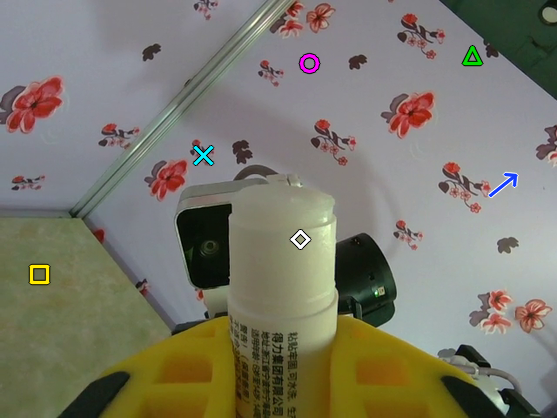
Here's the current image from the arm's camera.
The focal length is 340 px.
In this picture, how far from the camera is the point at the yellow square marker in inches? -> 23.4 inches.
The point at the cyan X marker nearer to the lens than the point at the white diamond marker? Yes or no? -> no
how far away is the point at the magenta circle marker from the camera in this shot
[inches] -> Somewhere near 30.9 inches.
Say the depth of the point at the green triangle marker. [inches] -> Close to 28.7 inches.
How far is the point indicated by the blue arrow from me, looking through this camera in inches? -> Somewhere near 27.7 inches.
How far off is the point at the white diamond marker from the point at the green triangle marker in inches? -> Close to 33.5 inches.
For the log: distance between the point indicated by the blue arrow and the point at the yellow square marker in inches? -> Straight line: 36.8 inches.
